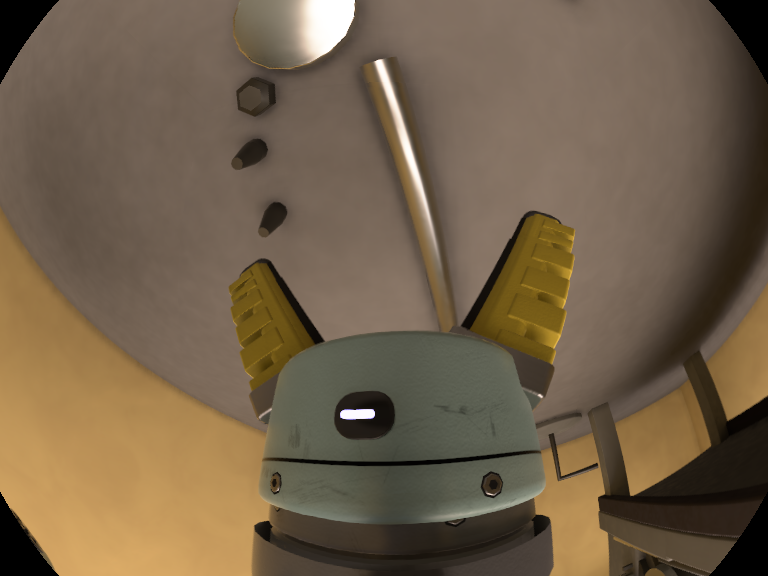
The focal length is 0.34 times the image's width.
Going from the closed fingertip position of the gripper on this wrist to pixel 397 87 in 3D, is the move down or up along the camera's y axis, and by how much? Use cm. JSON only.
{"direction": "up", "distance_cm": 16.1}

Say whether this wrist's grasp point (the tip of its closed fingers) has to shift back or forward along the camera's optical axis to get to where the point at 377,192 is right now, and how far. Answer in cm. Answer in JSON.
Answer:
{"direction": "forward", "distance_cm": 17.3}

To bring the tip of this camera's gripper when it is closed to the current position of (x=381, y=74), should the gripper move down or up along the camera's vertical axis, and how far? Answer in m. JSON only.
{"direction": "up", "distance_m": 0.168}

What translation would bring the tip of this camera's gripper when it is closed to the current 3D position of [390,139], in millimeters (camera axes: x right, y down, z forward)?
(1, -126, 101)

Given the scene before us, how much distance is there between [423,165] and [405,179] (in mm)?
23

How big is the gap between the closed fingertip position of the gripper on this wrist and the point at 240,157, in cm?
20.7

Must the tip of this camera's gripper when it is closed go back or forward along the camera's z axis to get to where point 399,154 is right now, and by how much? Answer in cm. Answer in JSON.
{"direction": "forward", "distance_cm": 10.9}

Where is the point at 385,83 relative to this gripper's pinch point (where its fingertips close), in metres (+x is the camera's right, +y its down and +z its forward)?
(-0.004, -0.162, 0.059)

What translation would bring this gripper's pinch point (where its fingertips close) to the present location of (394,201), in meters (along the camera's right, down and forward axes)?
(0.007, -0.089, 0.181)

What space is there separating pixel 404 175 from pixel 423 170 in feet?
0.06

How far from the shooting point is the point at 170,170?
0.812 ft

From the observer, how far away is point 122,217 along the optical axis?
0.29m

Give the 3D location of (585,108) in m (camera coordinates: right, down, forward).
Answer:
(0.233, -0.208, 0.188)

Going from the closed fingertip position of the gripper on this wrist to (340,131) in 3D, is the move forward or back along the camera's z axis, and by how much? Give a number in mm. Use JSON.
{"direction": "forward", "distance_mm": 121}

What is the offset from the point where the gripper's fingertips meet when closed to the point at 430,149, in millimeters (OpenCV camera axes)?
(45, -135, 134)

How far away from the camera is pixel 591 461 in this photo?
5.977ft

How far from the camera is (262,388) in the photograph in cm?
6.1

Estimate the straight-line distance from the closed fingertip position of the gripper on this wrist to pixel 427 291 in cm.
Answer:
29.5

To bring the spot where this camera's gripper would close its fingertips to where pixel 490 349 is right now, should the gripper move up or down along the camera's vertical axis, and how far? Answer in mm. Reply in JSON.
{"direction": "down", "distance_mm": 26}

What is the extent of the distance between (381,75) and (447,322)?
346 millimetres
